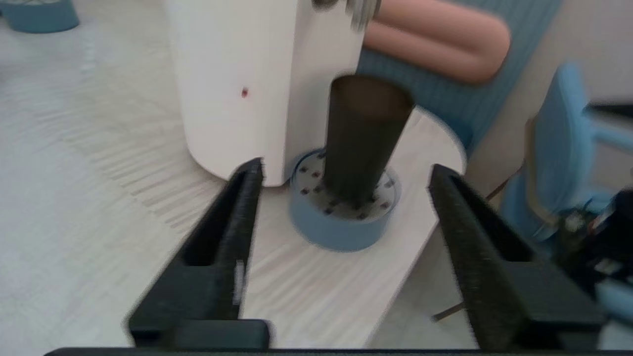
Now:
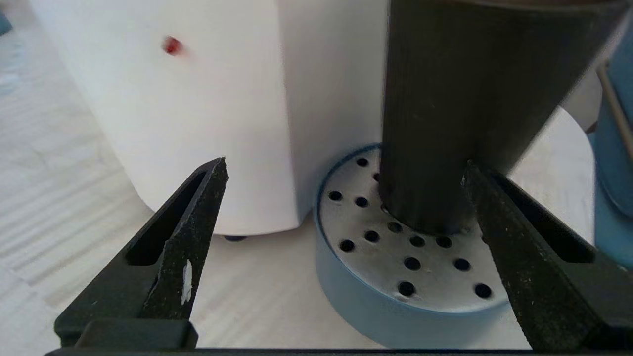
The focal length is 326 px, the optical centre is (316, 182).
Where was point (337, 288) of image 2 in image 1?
[297, 213]
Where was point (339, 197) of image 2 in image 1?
[305, 170]
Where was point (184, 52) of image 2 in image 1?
[249, 96]
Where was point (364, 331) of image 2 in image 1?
[307, 236]
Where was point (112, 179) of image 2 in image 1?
[171, 146]
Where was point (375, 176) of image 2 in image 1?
[326, 164]
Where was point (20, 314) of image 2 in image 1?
[131, 207]
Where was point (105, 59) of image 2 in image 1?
[211, 91]
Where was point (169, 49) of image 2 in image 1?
[243, 93]
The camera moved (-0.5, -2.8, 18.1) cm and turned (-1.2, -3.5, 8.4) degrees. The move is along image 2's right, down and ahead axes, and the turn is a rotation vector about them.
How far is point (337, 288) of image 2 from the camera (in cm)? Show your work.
In image 1: (297, 213)
Lens distortion: small
Without the rotation = (297, 213) rotated by (1.2, 3.5, -8.4) degrees = (321, 207)
Shift in y = 207 - 288 = -81 px
Pixels from centre = 207 - 182 = 25 px
Depth = (focal length × move down - pixels from centre × move ahead) / shift = (326 × (-2.8) - 25 × 18.1) / (-81) = (-912.8 - 452.5) / (-81) = -1365.3 / (-81) = 16.9 cm
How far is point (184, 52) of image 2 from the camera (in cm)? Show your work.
In image 1: (249, 96)
Lens distortion: small
Without the rotation = (249, 96) rotated by (1.2, 3.5, -8.4) degrees = (257, 99)
Shift in x = 257 - 184 = 73 px
Pixels from centre = 257 - 316 = -59 px
Depth = (focal length × move right - pixels from centre × move ahead) / shift = (326 × (-0.5) - (-59) × 18.1) / 73 = (-163 - (-1067.9)) / 73 = 904.9 / 73 = 12.4 cm
